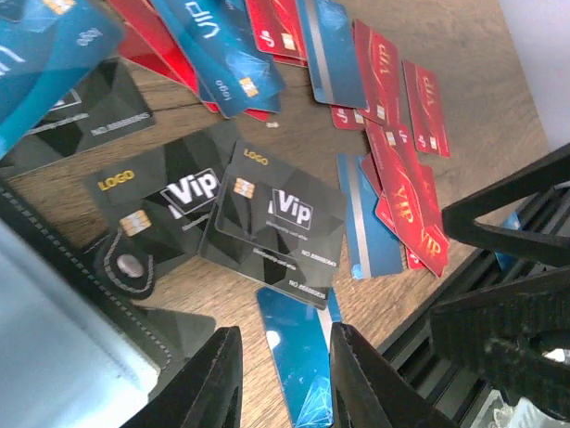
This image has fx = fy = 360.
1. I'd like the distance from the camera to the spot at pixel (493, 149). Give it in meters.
0.400 m.
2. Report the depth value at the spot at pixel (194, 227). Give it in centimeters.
17.6 cm.
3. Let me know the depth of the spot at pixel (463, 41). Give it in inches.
16.1 in.
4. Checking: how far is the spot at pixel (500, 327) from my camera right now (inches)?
3.7 in.
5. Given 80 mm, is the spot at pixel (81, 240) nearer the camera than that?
No.
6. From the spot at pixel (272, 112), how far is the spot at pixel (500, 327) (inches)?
6.6 in.
